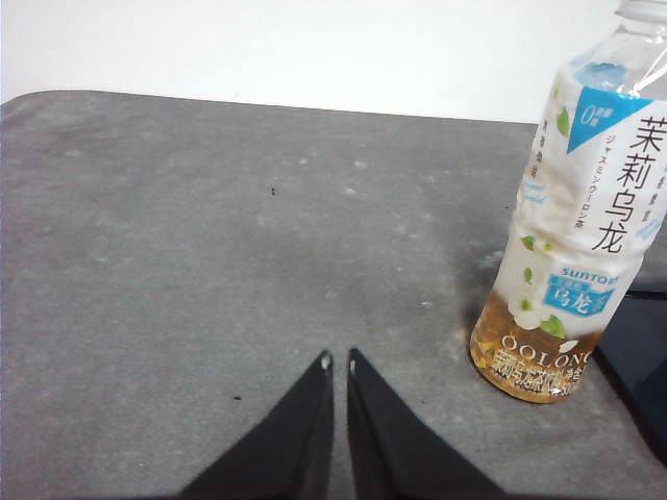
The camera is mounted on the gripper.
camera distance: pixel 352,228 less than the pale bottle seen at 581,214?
no

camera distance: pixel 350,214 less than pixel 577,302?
no

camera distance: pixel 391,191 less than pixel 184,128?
yes

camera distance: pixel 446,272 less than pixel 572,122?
no

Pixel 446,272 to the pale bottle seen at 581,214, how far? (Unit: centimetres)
17.6 centimeters

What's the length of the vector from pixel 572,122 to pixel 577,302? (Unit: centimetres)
8.0 centimeters

